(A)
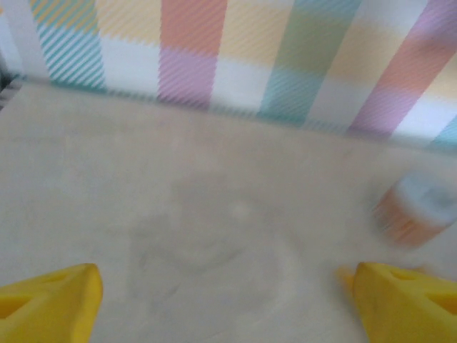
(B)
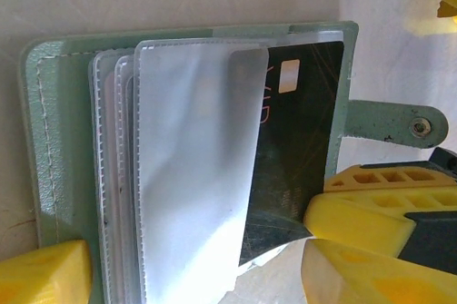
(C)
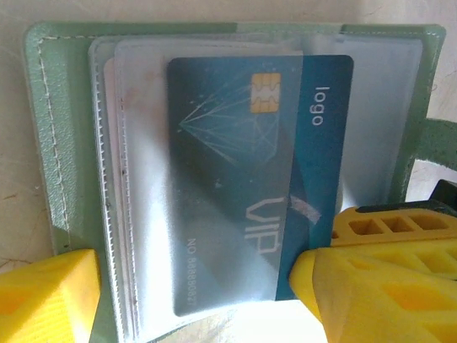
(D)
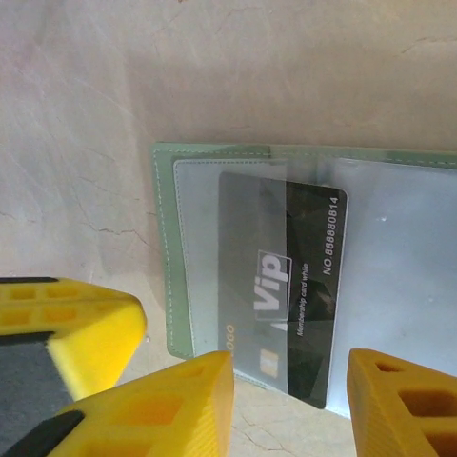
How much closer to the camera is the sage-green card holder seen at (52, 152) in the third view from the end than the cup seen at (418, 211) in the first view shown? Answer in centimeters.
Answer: 22.7 centimetres
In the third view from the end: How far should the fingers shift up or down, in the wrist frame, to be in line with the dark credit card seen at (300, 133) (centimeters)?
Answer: 1.2 centimetres up
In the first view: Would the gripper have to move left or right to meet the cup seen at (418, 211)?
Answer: Right
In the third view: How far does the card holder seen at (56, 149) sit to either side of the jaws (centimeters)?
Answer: 3.6 centimetres left
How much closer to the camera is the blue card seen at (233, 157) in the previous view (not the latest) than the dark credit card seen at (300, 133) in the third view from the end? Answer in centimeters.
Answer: 4.0 centimetres
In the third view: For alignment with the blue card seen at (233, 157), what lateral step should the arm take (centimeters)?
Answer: 0.7 centimetres right
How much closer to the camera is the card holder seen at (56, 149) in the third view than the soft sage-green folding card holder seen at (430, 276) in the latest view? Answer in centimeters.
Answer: 3.5 centimetres
